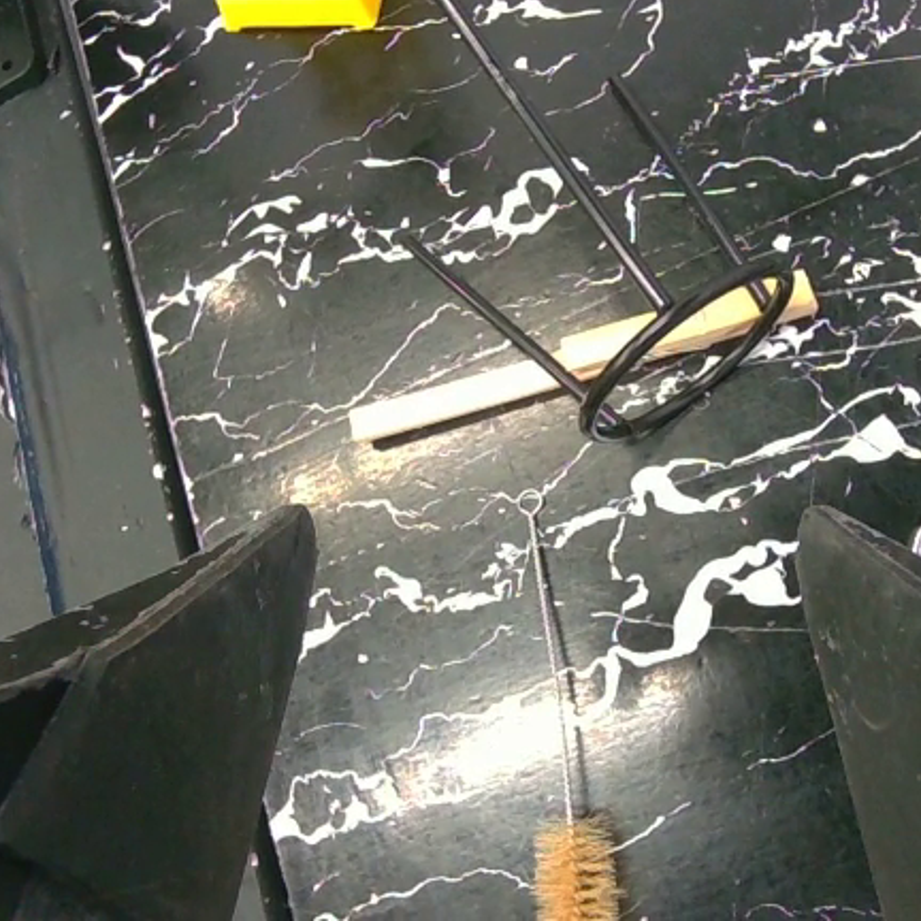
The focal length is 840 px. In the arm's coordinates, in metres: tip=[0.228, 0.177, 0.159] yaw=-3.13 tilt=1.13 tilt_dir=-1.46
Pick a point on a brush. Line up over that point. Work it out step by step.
Brush: at (576, 866)
Going straight down, the gripper lands at: (649, 579)
Error right in the image ≈ -0.024 m
Error up in the image ≈ -0.090 m
Image right, in the arm's axes = (cos(yaw), sin(yaw)) = (cos(-3.13), sin(-3.13)) = (-1.000, -0.012)
Image up, in the arm's axes = (-sin(yaw), cos(yaw)) = (0.012, -1.000)
Move = error right × image right + error up × image up = -0.024 × (-1.000, -0.012) + (-0.090) × (0.012, -1.000) = (0.023, 0.090) m
Goal = tip + move = (0.228, 0.177) + (0.023, 0.090) = (0.251, 0.267) m
Distance to move = √(0.023² + 0.090²) = 0.093 m
Lined up before the move (within 0.02 m)? 0.093 ≥ 0.02, so no
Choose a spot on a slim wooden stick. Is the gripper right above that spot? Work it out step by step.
Slim wooden stick: at (453, 399)
Going straight down, the gripper lands at: (649, 579)
Error right in the image ≈ -0.070 m
Error up in the image ≈ 0.067 m
Image right, in the arm's axes = (cos(yaw), sin(yaw)) = (cos(-3.13), sin(-3.13)) = (-1.000, -0.012)
Image up, in the arm's axes = (-sin(yaw), cos(yaw)) = (0.012, -1.000)
Move = error right × image right + error up × image up = -0.070 × (-1.000, -0.012) + 0.067 × (0.012, -1.000) = (0.071, -0.066) m
Goal = tip + move = (0.228, 0.177) + (0.071, -0.066) = (0.299, 0.111) m
Distance to move = √(0.071² + (-0.066)²) = 0.097 m
Lined up (within 0.02 m)? 0.097 ≥ 0.02, so no
